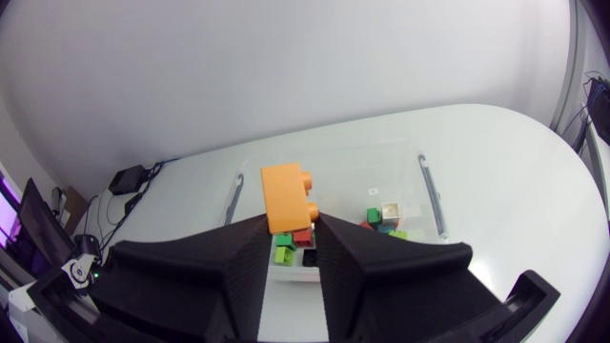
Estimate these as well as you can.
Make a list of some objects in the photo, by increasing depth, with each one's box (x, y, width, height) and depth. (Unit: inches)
1. clear plastic box: [233, 140, 213, 141]; 13.9 in
2. green toy block: [274, 247, 20, 20]; 14.2 in
3. green toy block: [367, 208, 14, 21]; 14.4 in
4. red toy block: [292, 228, 21, 19]; 14.9 in
5. green toy block: [275, 233, 21, 19]; 15.2 in
6. black power adapter: [109, 165, 37, 30]; 28.1 in

